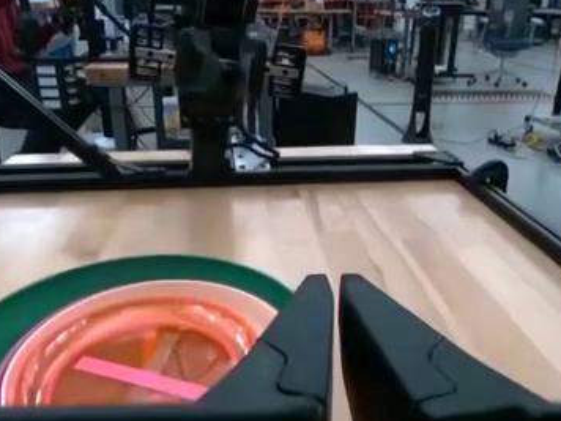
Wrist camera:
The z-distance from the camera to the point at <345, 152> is 834 mm.
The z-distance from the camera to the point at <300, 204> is 669 mm.
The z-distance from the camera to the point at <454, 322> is 426 mm.
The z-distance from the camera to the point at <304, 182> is 743 mm.
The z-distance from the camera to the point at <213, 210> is 646 mm.
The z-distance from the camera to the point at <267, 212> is 646 mm.
